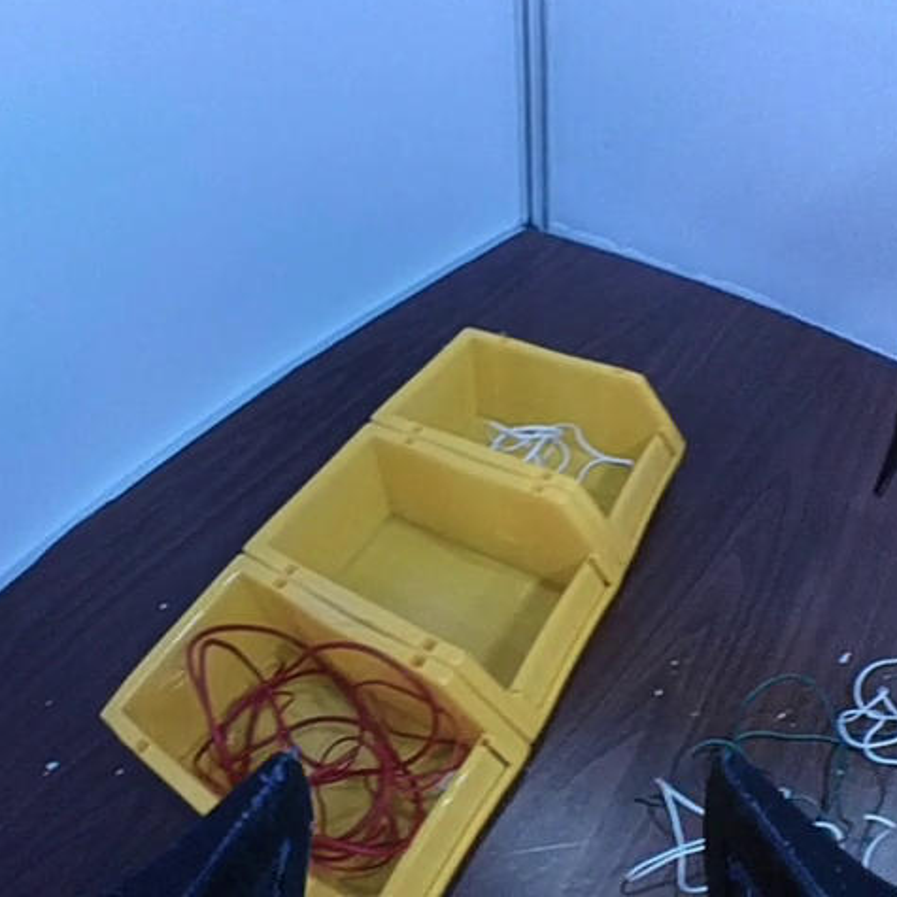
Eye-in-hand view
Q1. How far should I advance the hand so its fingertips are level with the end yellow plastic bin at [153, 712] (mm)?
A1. 132

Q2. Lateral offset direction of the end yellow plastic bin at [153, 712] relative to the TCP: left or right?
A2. left

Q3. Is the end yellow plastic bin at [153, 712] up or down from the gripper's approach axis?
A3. down

